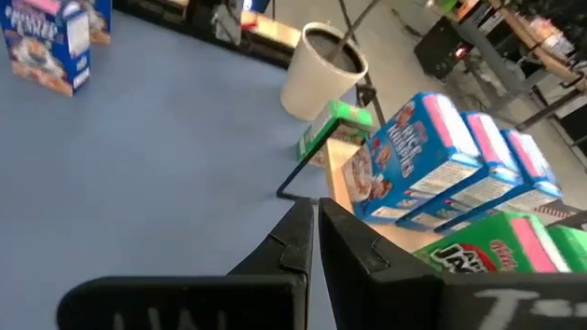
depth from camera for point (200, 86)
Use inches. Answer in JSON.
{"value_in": 21.0}
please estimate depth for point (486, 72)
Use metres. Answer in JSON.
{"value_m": 3.359}
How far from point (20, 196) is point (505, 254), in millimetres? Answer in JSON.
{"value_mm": 452}
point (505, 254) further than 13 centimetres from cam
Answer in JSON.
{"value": true}
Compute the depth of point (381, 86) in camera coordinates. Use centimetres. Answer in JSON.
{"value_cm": 269.8}
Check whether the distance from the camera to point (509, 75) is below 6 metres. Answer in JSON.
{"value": true}
